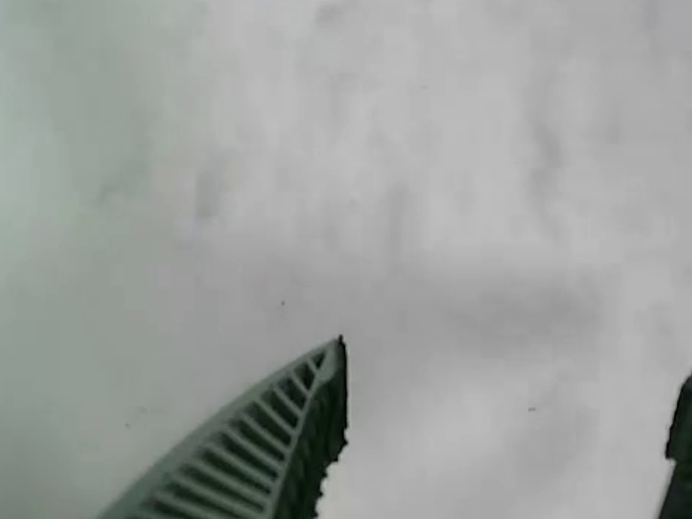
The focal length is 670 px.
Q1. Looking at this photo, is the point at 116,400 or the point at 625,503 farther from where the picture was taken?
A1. The point at 116,400.

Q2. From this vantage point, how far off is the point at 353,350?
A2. 6.0in.

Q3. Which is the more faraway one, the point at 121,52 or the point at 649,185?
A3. The point at 121,52.

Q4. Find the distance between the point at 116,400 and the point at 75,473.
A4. 0.8in.

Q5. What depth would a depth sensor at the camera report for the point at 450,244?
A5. 5.9in.

